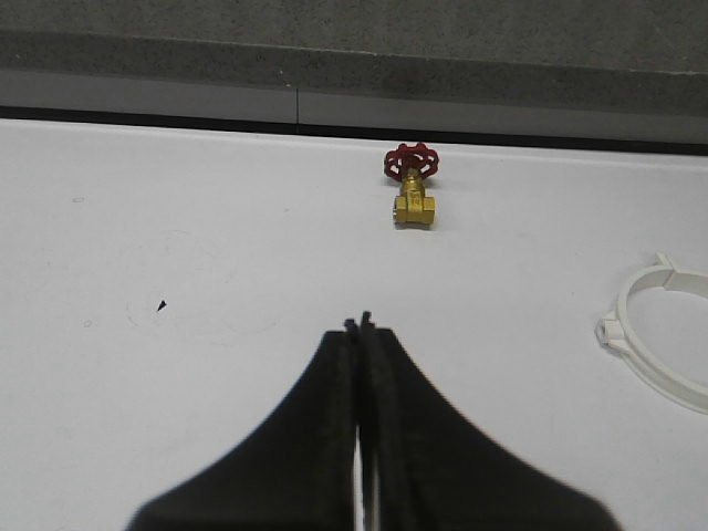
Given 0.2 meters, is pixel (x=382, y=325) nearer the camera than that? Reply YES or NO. NO.
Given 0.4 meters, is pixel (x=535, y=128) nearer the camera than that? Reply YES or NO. NO.
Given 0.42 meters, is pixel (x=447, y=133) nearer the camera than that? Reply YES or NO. NO.
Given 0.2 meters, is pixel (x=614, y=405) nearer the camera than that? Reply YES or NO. NO.
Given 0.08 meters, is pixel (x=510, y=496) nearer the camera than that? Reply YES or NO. YES.
